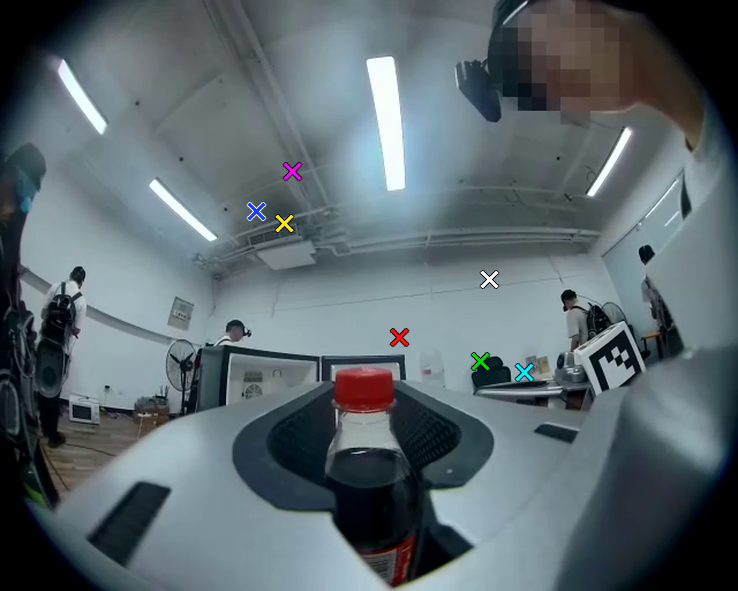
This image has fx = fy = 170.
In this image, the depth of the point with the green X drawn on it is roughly 1.96 m.
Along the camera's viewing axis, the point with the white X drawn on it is 2.48 m out.
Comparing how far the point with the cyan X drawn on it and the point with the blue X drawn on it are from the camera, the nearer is the point with the cyan X drawn on it.
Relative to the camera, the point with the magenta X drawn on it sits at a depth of 1.83 m.
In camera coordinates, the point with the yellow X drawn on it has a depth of 2.54 m.
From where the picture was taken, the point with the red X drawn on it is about 2.40 m away.
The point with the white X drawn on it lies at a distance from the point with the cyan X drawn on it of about 1.50 m.
